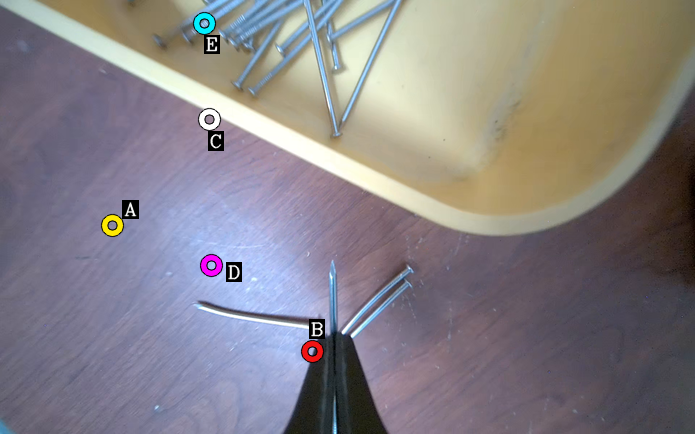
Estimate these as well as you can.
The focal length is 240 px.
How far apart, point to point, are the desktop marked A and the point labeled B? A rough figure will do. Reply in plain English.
It's about 133 millimetres.
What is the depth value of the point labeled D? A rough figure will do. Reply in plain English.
It's 140 millimetres away.
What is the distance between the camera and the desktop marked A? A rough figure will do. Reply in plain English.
Estimated at 139 millimetres.
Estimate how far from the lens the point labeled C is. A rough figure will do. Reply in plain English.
The point labeled C sits about 132 millimetres away.
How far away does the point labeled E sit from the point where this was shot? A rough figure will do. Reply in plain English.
It's roughly 123 millimetres from the lens.
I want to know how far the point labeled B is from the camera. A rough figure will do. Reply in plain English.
Maybe 144 millimetres.
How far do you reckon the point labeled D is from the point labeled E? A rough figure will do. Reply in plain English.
About 119 millimetres, straight-line.
